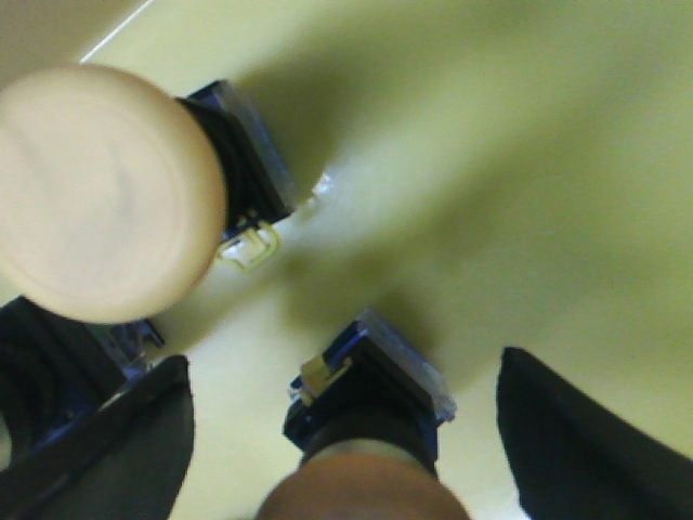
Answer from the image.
spatial distance the spot at (530, 415) to the spot at (627, 17) (inches):
4.1
depth margin the spot at (546, 247) over the spot at (530, 415) (inches):
2.0
line length the spot at (373, 403) to the spot at (368, 129) (inches):
2.8
